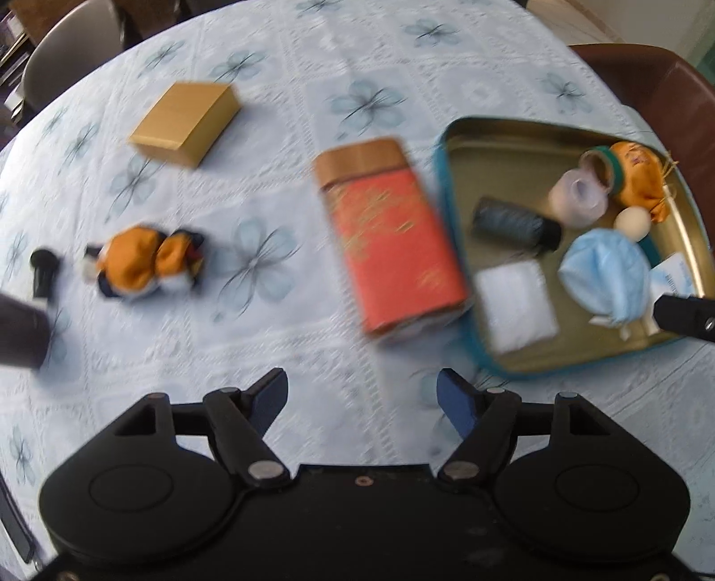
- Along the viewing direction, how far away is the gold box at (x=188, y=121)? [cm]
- 25.0 cm
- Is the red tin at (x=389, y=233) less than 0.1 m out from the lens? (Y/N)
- N
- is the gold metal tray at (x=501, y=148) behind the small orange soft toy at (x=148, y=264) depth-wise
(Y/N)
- Y
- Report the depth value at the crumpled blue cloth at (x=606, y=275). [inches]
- 8.3 in
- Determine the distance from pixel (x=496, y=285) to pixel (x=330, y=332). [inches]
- 4.7 in
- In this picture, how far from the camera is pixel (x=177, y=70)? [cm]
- 32.8 cm
